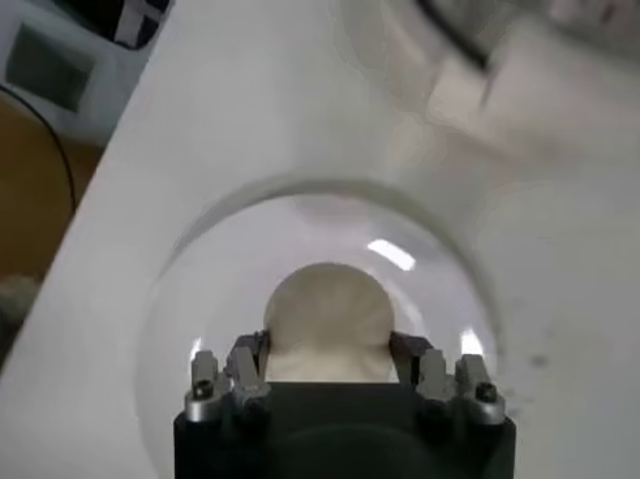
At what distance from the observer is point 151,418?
0.371 metres

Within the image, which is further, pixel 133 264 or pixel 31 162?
pixel 31 162

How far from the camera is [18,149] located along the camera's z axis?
1045 mm

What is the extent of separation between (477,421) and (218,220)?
0.285 metres

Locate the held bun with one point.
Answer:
(329, 319)

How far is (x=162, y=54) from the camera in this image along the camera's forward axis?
374mm

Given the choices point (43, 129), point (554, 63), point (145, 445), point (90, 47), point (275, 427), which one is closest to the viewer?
point (275, 427)

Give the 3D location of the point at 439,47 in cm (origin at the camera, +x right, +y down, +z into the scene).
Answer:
(6.7, -10.7, 23.9)

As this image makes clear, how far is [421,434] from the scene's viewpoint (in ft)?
0.465

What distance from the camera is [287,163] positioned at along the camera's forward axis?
0.382 meters

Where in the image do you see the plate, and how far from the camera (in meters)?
[201, 281], 0.365 meters

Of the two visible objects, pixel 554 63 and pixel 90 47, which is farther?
pixel 90 47

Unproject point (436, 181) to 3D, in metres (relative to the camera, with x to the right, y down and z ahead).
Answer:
(0.106, -0.053, 0.392)

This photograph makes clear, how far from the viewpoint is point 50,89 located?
854 mm

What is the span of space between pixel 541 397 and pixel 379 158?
271 mm

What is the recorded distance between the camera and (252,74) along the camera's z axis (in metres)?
0.379

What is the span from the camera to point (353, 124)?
386 millimetres

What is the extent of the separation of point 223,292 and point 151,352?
0.265ft

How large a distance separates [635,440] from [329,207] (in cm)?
36.7
